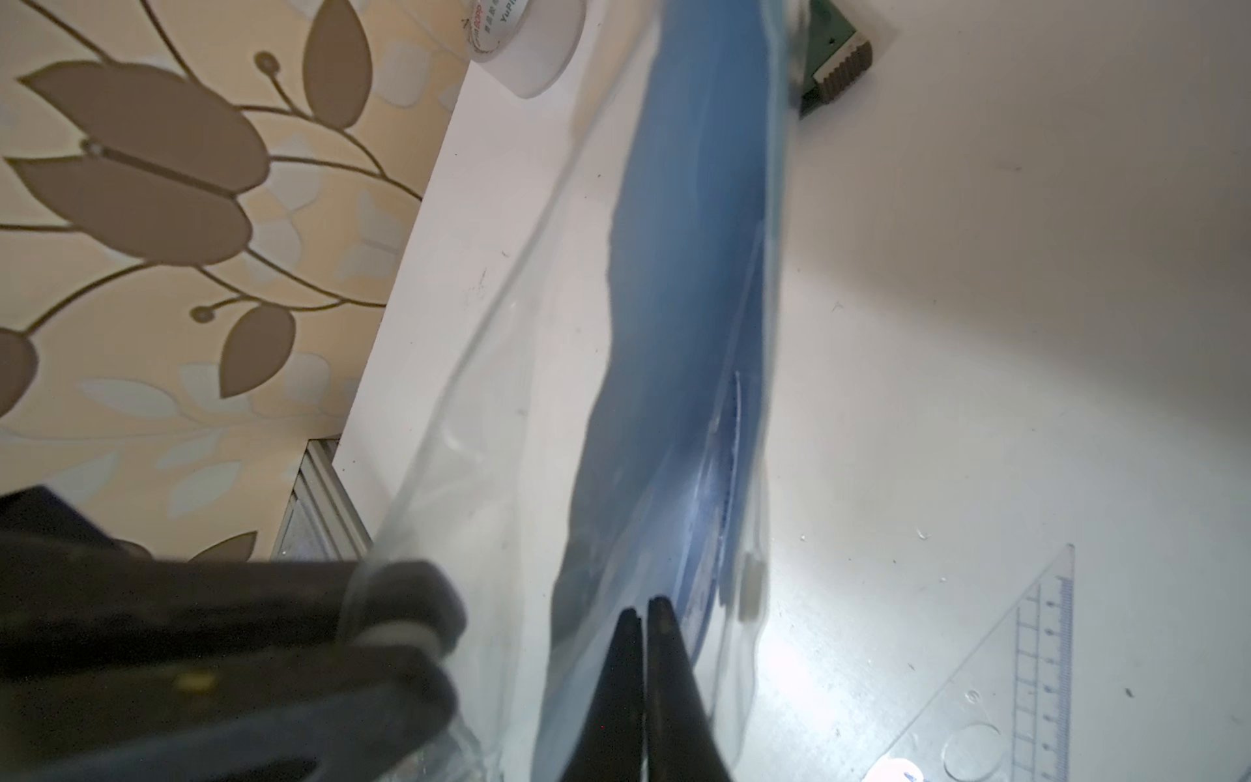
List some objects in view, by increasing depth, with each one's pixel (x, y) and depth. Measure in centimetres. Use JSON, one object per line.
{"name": "transparent triangle ruler", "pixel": [1003, 715], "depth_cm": 17.5}
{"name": "clear tape roll", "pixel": [526, 45], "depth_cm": 33.7}

